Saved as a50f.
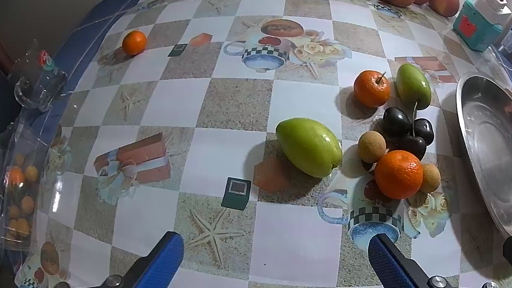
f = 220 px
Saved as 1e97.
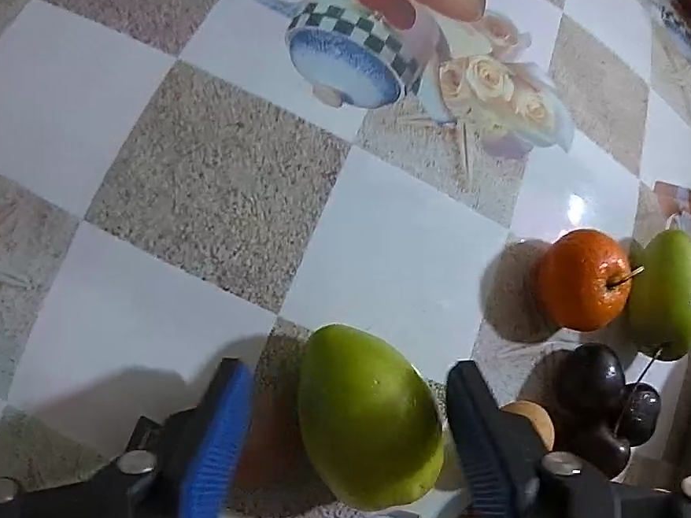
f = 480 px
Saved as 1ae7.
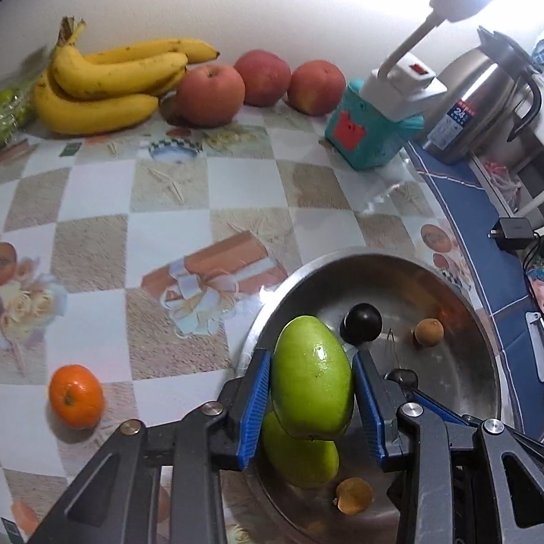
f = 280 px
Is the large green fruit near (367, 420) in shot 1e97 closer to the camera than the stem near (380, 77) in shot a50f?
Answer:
Yes
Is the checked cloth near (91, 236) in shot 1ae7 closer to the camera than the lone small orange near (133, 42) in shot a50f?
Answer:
Yes
